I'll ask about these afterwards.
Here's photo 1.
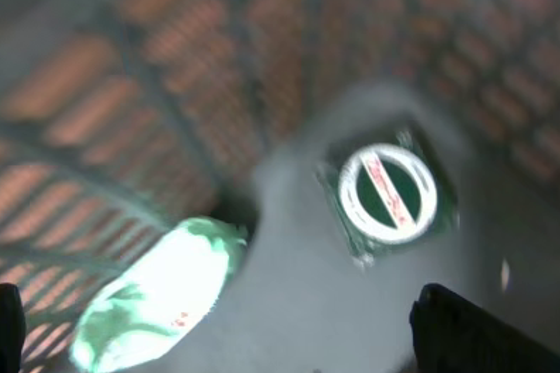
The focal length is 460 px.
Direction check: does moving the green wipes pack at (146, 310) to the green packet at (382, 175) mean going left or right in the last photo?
right
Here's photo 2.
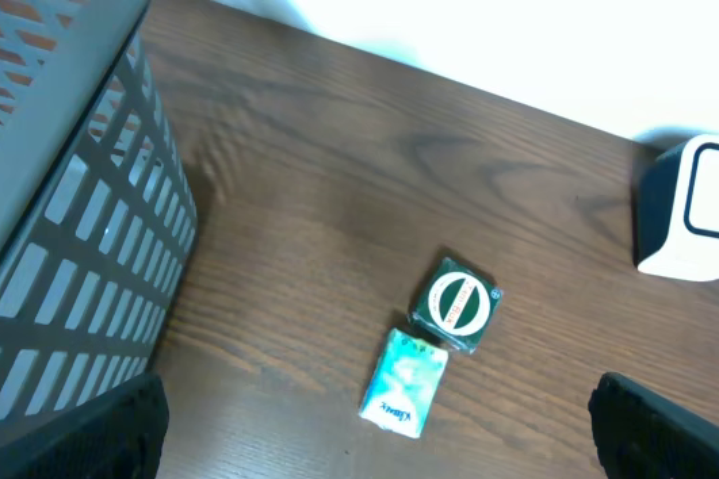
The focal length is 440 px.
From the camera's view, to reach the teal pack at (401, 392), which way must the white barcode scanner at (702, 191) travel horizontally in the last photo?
left
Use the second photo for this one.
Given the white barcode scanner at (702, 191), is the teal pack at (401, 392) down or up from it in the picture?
down
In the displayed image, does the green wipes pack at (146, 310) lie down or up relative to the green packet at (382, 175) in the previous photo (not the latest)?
down
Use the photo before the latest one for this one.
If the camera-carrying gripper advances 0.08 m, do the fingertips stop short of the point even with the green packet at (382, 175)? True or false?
True.
